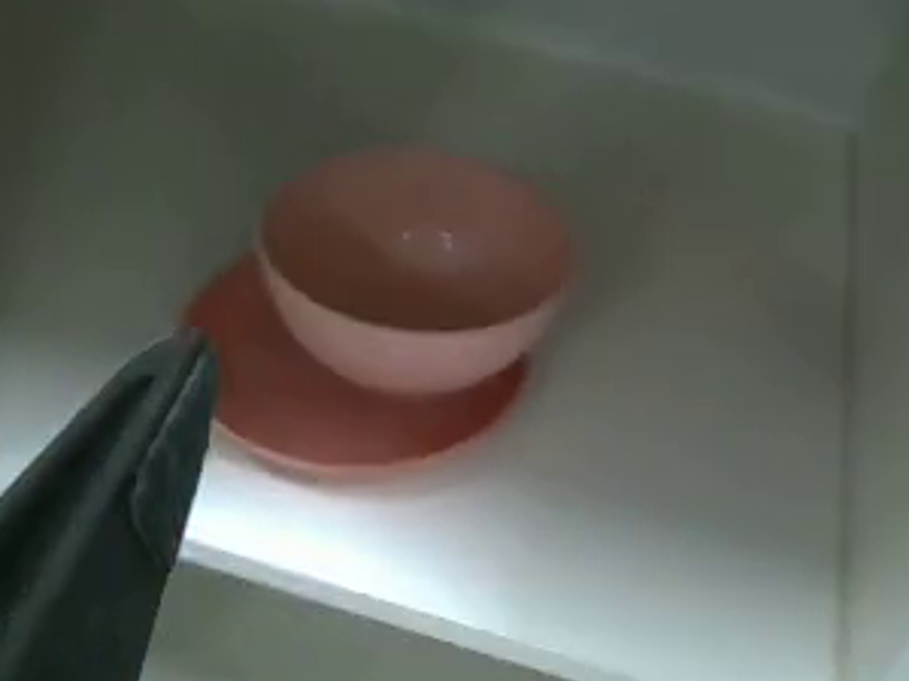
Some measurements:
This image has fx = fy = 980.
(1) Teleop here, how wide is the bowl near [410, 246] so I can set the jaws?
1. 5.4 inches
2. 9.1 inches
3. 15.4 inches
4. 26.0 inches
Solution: 1
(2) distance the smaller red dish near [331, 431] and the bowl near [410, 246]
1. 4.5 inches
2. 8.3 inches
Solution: 1
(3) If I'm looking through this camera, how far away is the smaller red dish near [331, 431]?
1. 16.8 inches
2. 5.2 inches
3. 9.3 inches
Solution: 1
